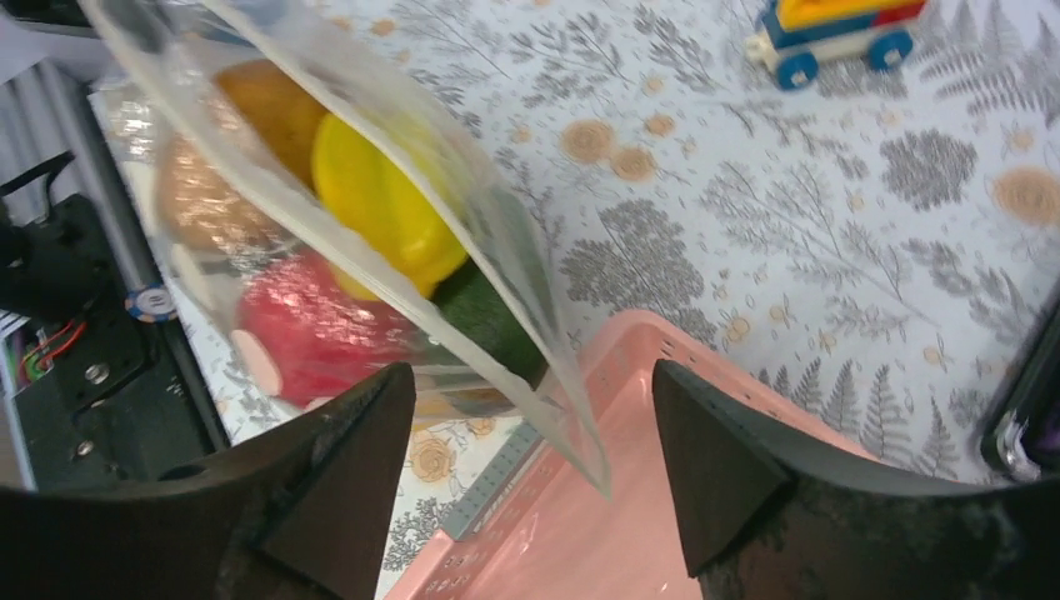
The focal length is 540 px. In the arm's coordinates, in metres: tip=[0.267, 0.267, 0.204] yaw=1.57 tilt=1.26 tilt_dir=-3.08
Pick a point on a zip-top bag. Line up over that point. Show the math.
Zip-top bag: pixel (306, 119)
Going straight down, the gripper lands at: (594, 454)
Gap right in the picture ≈ -0.083 m
Gap up in the picture ≈ 0.098 m
Picture right, in the arm's axes = (cos(yaw), sin(yaw)) = (cos(1.57), sin(1.57)) = (0.001, 1.000)
Picture up, in the arm's axes = (-sin(yaw), cos(yaw)) = (-1.000, 0.001)
Move = gap right · picture right + gap up · picture up = -0.083 · (0.001, 1.000) + 0.098 · (-1.000, 0.001) = (-0.098, -0.083) m
Target = tip + move = (0.267, 0.267) + (-0.098, -0.083) = (0.169, 0.184) m
Length of the move = √((-0.098)² + (-0.083)²) = 0.128 m
Already lined up (within 0.02 m)? 0.128 ≥ 0.02, so no
